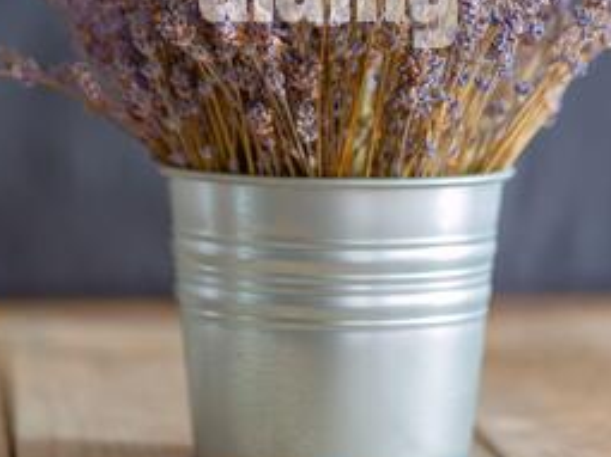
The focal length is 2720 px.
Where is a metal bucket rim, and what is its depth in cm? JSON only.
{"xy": [339, 180], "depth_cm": 103.0}
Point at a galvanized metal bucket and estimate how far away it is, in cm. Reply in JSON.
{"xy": [334, 326], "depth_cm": 104.1}
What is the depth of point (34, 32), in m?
1.512
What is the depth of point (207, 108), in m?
1.057
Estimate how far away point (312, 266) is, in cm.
103.8
